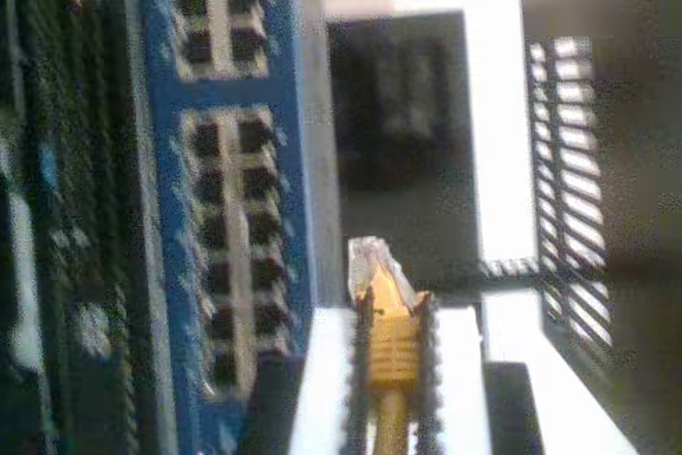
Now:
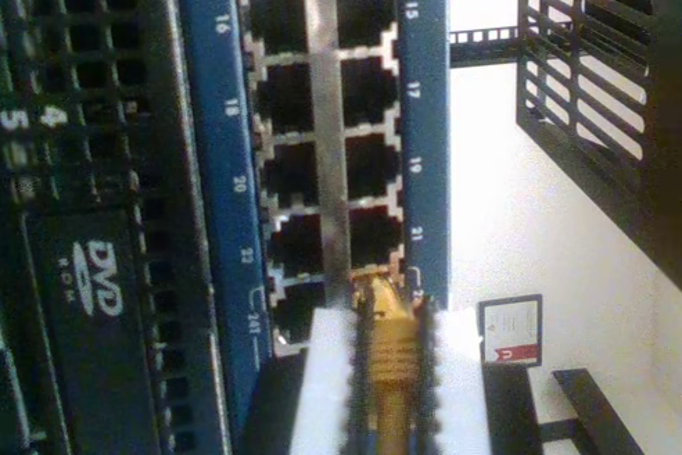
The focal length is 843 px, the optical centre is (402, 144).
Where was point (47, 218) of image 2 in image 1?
[71, 292]
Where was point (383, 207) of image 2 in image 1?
[275, 302]
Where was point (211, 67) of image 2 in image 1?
[169, 212]
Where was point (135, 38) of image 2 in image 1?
[125, 193]
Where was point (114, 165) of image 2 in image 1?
[110, 264]
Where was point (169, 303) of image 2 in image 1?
[137, 351]
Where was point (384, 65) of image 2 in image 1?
[271, 212]
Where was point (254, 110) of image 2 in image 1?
[194, 238]
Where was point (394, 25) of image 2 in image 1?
[275, 188]
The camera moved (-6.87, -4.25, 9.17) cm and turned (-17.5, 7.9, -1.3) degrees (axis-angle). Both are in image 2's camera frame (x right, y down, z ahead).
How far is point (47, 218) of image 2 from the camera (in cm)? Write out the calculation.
In image 1: (71, 292)
Lens distortion: small
Without the rotation = (71, 292) rotated by (17.5, -7.9, 1.3) degrees = (-71, 24)
Parallax in y = 24 - 218 = -194 px
Pixels from centre = 24 - 144 = -120 px
Depth = (focal length · move down - pixels from centre · move ahead) / parallax = (843 · (-4.25) - (-120) · 9.17) / (-194) = (-3582.75 - (-1100.4)) / (-194) = -2482.35 / (-194) = 12.8 cm
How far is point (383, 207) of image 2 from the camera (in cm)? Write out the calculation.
In image 1: (275, 302)
Lens distortion: small
Without the rotation = (275, 302) rotated by (17.5, -7.9, 1.3) degrees = (153, 38)
Parallax in x = 153 - 383 = -230 px
Pixels from centre = 153 - 402 = -249 px
Depth = (focal length · move right - pixels from centre · move ahead) / parallax = (843 · (-6.87) - (-249) · 9.17) / (-230) = (-5791.41 - (-2283.33)) / (-230) = -3508.08 / (-230) = 15.3 cm
